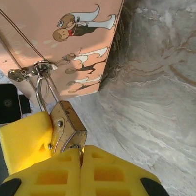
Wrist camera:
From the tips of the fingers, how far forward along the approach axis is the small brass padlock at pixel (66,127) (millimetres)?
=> 14 millimetres more.
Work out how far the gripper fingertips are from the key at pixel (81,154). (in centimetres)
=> Estimated at 1.2 centimetres.
